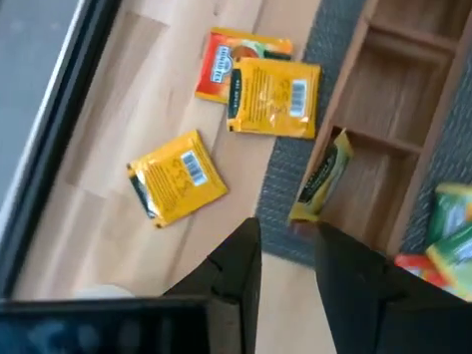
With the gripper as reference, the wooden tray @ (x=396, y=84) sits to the right.
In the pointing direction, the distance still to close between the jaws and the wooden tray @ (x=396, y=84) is 0.178 m.
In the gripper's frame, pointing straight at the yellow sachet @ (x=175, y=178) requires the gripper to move down.
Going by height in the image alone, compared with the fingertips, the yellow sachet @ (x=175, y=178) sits higher.
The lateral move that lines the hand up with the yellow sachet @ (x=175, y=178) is 0.087 m left.
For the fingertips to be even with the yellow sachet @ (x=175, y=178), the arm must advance 0.171 m.
